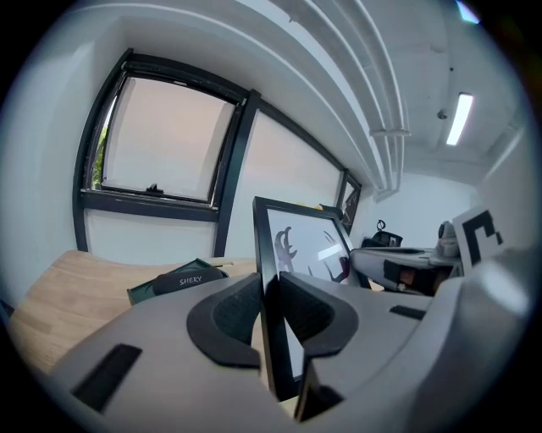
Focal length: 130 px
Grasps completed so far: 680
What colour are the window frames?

The window frames are black.

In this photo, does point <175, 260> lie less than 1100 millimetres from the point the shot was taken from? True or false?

True.

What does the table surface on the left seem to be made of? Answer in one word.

Wood

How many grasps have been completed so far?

680 grasps

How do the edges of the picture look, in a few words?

Dark and curved, like a fisheye view

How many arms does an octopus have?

An octopus has eight arms.

